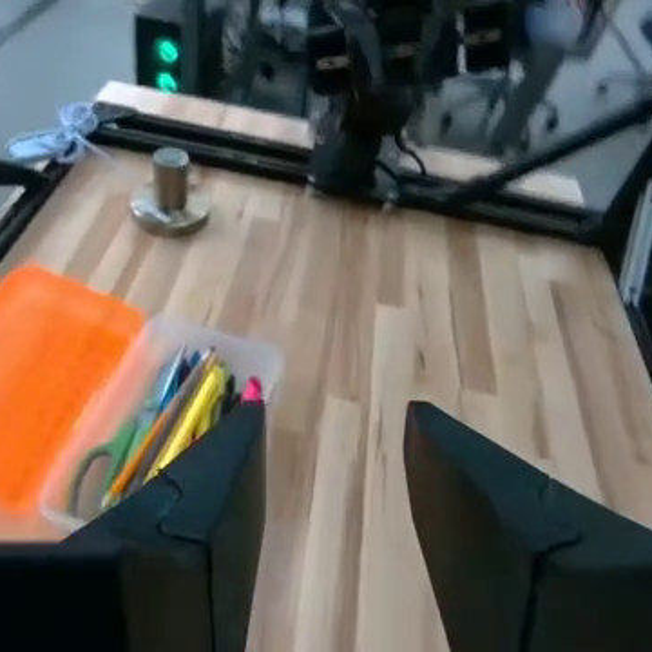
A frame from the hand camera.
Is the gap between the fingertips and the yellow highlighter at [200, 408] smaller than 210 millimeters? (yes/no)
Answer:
no
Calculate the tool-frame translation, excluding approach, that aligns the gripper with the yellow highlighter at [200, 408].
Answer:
89 millimeters to the left and 179 millimeters down
